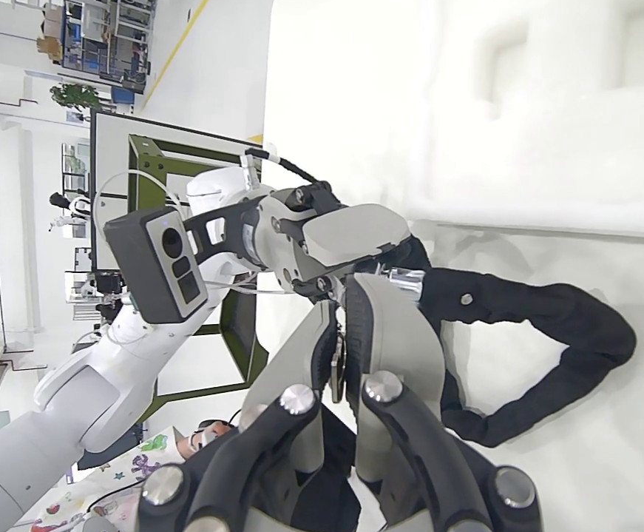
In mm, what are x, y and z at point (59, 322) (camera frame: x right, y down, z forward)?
(-4150, 909, 5719)

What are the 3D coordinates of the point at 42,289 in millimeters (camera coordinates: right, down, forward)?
(-4291, 375, 5606)

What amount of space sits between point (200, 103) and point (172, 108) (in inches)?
41.81

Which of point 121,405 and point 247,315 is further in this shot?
point 247,315

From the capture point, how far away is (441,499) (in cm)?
5.7

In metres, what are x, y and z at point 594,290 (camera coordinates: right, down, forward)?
(0.174, 0.015, 0.208)

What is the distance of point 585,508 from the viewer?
20.2 centimetres

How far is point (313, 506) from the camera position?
0.624 meters

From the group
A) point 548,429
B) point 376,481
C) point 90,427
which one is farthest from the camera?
point 90,427

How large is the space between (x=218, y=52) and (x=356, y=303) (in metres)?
3.334

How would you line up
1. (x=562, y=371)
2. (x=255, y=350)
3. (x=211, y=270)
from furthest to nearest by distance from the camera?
(x=255, y=350)
(x=211, y=270)
(x=562, y=371)

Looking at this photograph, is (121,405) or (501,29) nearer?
(501,29)

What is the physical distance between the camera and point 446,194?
0.864 ft

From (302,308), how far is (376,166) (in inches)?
9.75

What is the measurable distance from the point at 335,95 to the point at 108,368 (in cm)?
42.4

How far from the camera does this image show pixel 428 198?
276 millimetres

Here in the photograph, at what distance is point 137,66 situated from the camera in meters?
5.519

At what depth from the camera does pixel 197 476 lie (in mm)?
73

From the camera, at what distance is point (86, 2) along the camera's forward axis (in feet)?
16.572

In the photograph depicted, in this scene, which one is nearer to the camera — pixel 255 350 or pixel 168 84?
pixel 255 350

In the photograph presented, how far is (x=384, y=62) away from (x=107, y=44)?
21.533 feet

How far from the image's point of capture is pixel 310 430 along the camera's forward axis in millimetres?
83

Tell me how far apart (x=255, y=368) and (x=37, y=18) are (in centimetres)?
730.1
